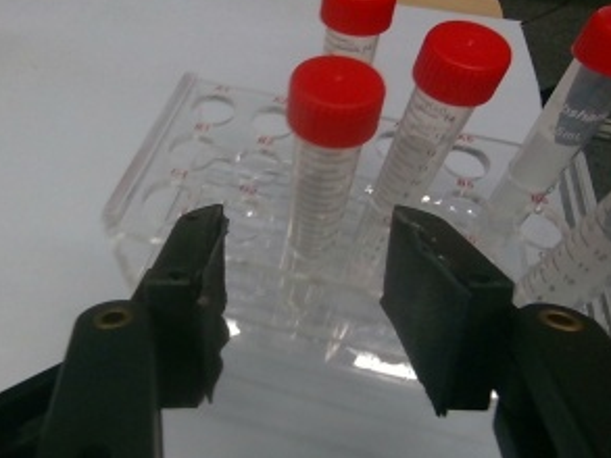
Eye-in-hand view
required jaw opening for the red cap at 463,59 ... 2 cm
